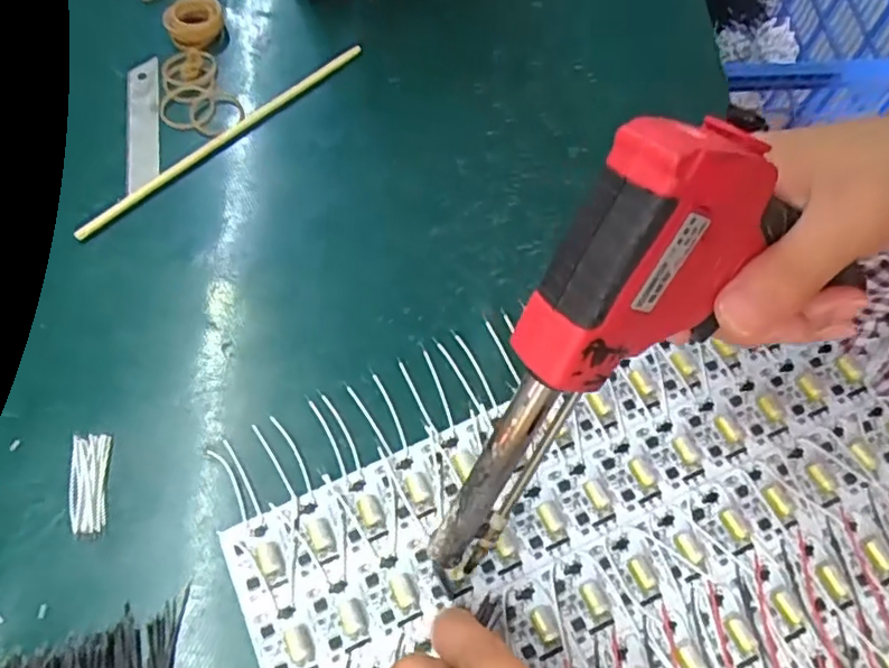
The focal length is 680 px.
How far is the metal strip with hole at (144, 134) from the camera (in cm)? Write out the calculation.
Endpoints: (143, 62), (142, 186)
Physical span: about 7.1 cm
Span in pixels = sqrt((143 - 142)^2 + (186 - 62)^2) = 124 px
Depth = focal length * physical span / span in pixels = 680 * 7.1 / 124 = 38.9 cm
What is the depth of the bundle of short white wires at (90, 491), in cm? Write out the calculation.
Endpoints: (93, 434), (84, 537)
Physical span: about 4.5 cm
Span in pixels = sqrt((93 - 84)^2 + (537 - 434)^2) = 103 px
Depth = focal length * physical span / span in pixels = 680 * 4.5 / 103 = 29.7 cm
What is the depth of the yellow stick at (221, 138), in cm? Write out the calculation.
Endpoints: (76, 239), (361, 47)
Physical span: about 19.6 cm
Span in pixels = sqrt((361 - 76)^2 + (239 - 47)^2) = 344 px
Depth = focal length * physical span / span in pixels = 680 * 19.6 / 344 = 38.7 cm
